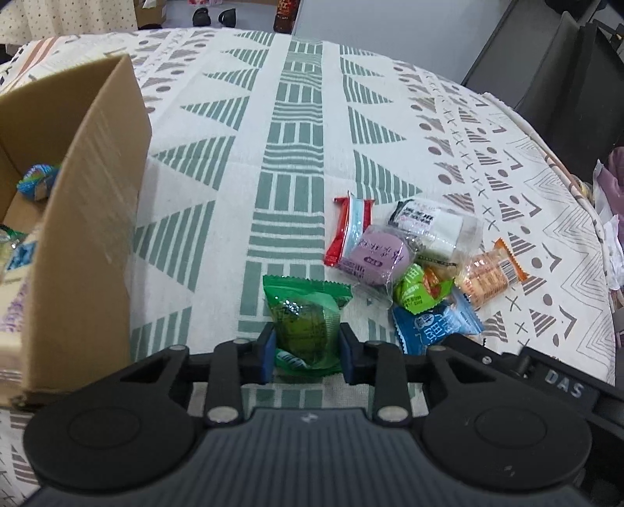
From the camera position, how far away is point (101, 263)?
10.9 centimetres

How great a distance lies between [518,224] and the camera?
0.935 feet

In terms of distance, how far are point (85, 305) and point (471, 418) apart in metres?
0.135

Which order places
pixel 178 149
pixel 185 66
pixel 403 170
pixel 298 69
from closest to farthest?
pixel 178 149 < pixel 403 170 < pixel 185 66 < pixel 298 69

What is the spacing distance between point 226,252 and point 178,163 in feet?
0.318

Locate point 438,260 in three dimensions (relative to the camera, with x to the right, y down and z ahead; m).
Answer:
(0.094, 0.000, 0.196)

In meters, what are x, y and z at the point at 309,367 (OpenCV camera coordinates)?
(0.001, 0.052, 0.134)

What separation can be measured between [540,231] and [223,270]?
37.8 cm

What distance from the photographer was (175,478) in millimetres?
38

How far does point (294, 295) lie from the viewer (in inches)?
5.44

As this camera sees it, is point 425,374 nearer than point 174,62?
Yes

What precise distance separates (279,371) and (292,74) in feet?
1.159

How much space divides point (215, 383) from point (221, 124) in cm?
25.5

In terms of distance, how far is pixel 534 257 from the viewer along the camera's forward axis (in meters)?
0.265

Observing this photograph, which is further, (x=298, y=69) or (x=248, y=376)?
(x=298, y=69)

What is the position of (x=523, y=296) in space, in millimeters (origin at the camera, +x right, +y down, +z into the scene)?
(220, 37, 236)

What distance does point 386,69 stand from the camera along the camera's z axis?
1.296 ft

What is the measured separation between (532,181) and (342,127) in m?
0.318

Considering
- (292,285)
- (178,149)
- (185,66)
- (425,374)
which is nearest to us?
(425,374)

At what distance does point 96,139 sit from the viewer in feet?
0.336

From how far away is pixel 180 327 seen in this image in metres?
0.161

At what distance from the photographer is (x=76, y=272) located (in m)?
0.087

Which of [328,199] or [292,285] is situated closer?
[292,285]
